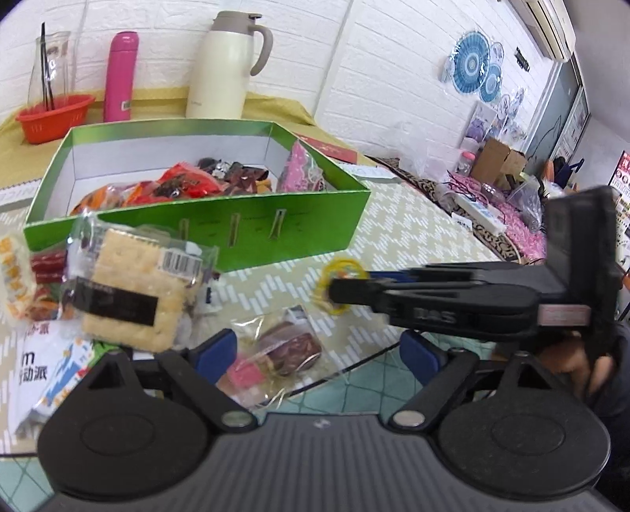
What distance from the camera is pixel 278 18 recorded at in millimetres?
529

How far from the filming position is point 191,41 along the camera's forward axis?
1.539 feet

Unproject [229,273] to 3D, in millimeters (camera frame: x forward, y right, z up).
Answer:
(223, -75, -9)

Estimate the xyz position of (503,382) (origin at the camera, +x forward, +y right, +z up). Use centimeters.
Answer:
(7.0, 5.3, -3.6)

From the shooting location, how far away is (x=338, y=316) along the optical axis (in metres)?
0.226

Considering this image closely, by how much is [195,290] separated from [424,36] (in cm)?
108.0

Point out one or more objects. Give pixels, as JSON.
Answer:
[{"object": "clear-wrapped brown cake", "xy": [289, 349]}]

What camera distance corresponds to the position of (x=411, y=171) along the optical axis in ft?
2.892

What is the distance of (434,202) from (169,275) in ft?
2.499

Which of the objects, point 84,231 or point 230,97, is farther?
point 230,97

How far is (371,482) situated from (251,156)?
41.0 centimetres

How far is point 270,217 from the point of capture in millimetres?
213

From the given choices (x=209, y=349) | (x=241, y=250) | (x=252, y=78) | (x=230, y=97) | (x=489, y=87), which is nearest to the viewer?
(x=209, y=349)

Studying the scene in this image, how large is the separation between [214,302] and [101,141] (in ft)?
0.820

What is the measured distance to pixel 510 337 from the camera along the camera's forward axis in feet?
0.386

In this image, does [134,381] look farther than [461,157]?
No

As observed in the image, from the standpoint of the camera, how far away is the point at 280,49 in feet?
1.957

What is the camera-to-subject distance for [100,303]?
11.5cm
